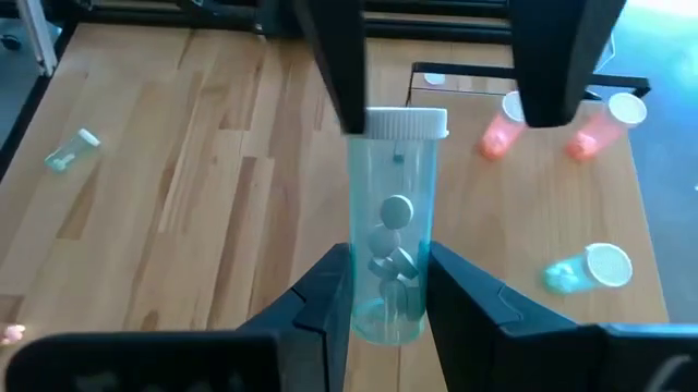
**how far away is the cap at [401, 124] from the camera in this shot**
about 0.086 meters

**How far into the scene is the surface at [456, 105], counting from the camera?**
about 0.327 meters

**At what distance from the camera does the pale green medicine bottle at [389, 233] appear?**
about 0.093 meters

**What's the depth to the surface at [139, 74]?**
about 0.523 meters

